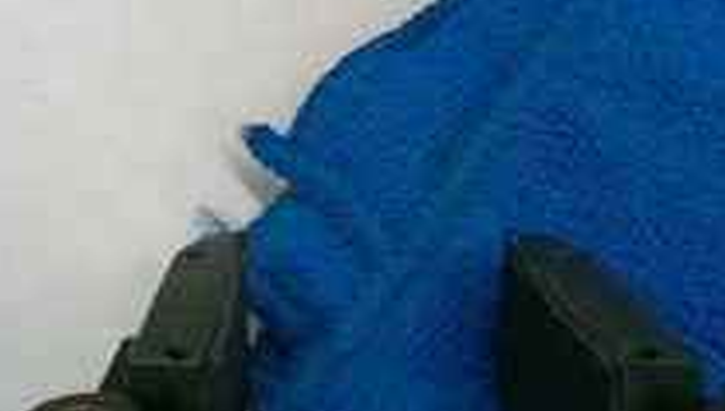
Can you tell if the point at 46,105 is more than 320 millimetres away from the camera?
Nope.

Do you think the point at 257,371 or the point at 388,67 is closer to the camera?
The point at 257,371.

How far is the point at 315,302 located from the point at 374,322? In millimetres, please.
Roughly 8 millimetres.

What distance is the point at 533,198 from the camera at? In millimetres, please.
Roughly 107 millimetres.

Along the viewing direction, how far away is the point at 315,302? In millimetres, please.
Roughly 97 millimetres.

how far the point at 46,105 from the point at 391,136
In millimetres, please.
Roughly 65 millimetres.

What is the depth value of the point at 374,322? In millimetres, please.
Roughly 96 millimetres.

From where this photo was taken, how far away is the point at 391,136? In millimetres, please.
Roughly 110 millimetres.

